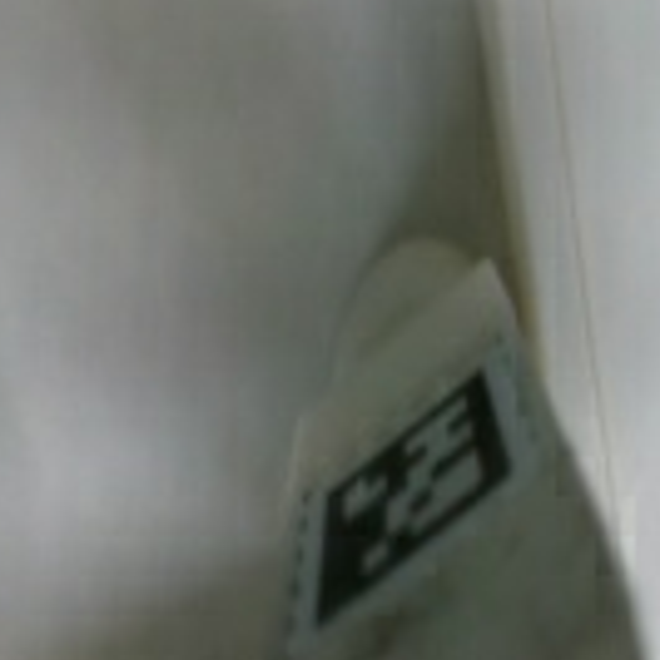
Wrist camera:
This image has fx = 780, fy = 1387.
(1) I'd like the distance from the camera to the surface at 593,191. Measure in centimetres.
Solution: 11.3 cm
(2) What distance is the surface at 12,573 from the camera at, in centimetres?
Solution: 15.4 cm
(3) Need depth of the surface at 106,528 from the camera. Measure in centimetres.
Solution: 15.2 cm
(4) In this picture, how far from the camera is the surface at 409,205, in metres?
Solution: 0.141 m
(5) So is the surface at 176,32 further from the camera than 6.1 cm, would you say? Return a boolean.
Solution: true
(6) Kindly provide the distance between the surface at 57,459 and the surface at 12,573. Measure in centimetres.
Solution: 1.6 cm
